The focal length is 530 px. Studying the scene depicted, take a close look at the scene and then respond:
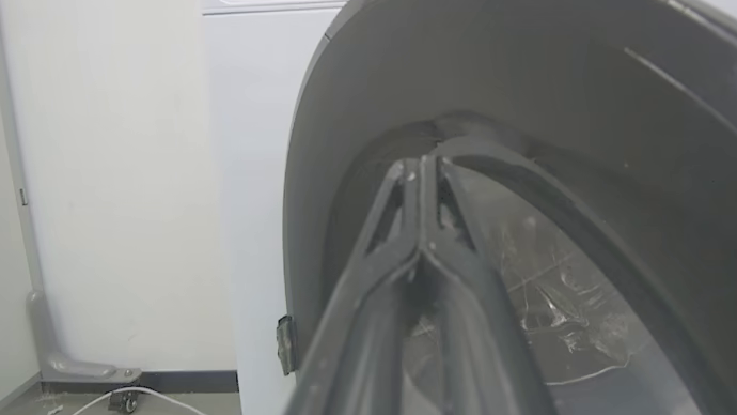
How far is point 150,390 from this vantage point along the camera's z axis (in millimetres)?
1219

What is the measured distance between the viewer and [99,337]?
125.9 cm

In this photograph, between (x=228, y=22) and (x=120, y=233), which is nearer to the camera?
(x=228, y=22)

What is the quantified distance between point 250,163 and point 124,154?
0.767 m

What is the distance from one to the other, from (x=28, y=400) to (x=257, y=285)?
106.6cm

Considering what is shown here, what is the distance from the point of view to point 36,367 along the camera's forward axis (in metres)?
1.259

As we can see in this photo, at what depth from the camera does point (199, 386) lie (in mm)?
1258

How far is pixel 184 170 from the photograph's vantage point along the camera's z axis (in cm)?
111.1

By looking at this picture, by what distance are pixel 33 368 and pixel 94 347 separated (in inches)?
5.00

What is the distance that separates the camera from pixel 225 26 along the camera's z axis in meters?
0.444

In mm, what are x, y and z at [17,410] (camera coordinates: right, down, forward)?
(-745, 428, 1252)

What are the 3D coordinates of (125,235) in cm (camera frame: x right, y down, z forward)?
(-50.3, 5.4, 117.5)

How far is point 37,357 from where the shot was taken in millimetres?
1263

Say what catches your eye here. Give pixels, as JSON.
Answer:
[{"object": "washing machine door", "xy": [714, 123]}]

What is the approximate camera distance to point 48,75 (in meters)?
1.096

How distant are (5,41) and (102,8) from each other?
0.721 feet
